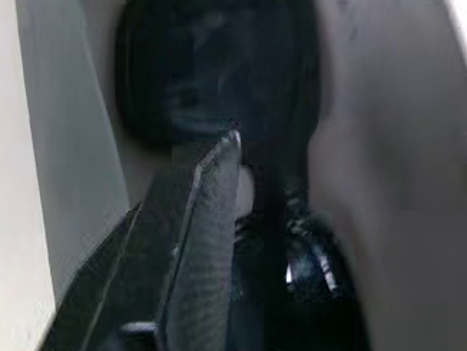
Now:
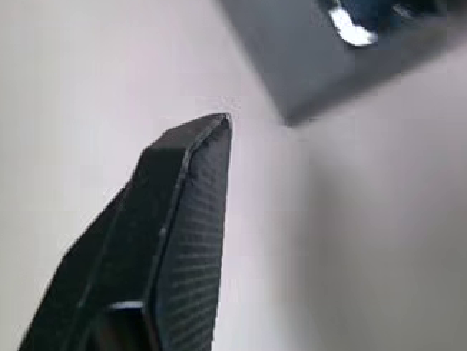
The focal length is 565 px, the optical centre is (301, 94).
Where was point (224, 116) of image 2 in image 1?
on the gripper
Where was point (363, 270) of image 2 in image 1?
out of view
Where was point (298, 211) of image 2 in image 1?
out of view
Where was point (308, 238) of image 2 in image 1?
out of view
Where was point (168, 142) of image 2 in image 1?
on the gripper
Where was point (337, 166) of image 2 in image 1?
out of view
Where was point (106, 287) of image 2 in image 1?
on the gripper
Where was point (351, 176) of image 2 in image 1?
out of view
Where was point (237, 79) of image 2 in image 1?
out of view
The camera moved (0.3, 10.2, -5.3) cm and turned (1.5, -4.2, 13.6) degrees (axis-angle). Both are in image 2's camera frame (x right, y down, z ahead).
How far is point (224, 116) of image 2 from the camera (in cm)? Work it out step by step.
Match in image 1: it moves with the camera, so can't triangulate
Depth by eye ≈ 9.7 cm
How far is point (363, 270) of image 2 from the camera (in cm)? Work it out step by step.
Match in image 1: out of view, so can't triangulate
Depth by eye ≈ 15.0 cm
